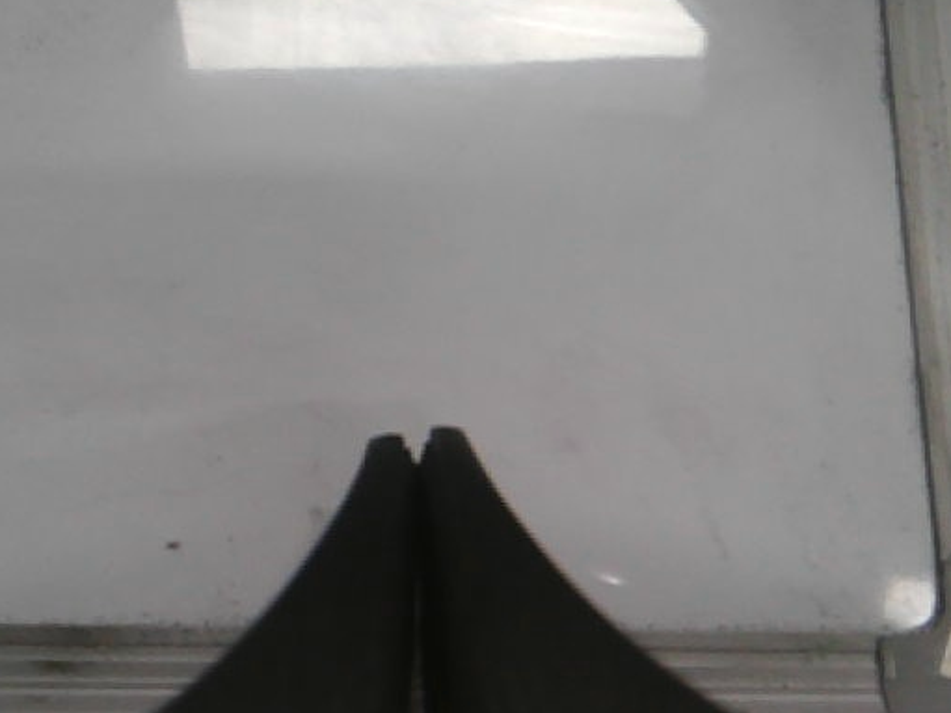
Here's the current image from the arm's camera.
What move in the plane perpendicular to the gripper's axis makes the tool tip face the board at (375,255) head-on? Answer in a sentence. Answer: Shift it 0.7 cm to the left and 1.6 cm up.
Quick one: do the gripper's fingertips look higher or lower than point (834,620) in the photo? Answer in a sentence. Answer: In the photo, the gripper's fingertips appear higher than point (834,620).
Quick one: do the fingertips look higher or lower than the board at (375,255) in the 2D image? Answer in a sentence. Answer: In the 2D image, the fingertips appear lower than the board at (375,255).
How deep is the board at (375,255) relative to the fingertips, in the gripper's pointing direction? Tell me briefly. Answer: 4.7 cm from the fingertips.
